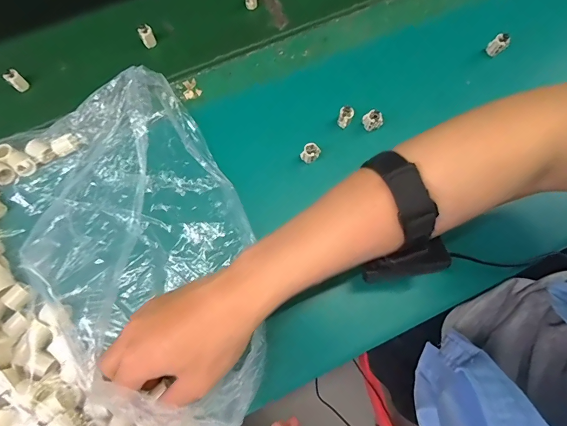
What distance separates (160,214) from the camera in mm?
361

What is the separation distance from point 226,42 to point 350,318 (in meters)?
0.359

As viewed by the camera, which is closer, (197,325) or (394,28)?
(197,325)

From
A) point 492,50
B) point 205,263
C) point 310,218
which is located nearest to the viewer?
point 310,218

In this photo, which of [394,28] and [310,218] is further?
[394,28]

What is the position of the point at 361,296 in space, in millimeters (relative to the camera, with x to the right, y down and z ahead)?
(81, 87, 375)

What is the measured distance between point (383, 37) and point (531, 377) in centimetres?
40.2

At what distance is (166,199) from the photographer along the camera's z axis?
368 mm

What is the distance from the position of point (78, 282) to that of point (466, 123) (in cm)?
36.2

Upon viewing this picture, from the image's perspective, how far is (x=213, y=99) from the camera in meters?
0.409

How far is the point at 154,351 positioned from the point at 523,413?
24.4 centimetres

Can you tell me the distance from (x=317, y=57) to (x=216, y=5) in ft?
0.492

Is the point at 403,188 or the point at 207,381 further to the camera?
the point at 207,381

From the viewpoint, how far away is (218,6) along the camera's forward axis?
1.500ft

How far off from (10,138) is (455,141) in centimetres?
42.3

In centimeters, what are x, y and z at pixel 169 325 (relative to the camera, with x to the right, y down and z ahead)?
(-8.2, 8.1, 26.0)

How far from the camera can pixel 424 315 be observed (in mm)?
364

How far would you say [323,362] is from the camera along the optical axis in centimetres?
35.0

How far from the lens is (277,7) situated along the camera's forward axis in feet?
1.483

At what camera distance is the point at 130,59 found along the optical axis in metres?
0.437

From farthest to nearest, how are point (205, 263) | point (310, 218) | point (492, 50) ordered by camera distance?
point (492, 50)
point (205, 263)
point (310, 218)

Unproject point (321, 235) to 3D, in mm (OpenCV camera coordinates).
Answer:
(28, 17, 263)

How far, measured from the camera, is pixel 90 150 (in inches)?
14.73
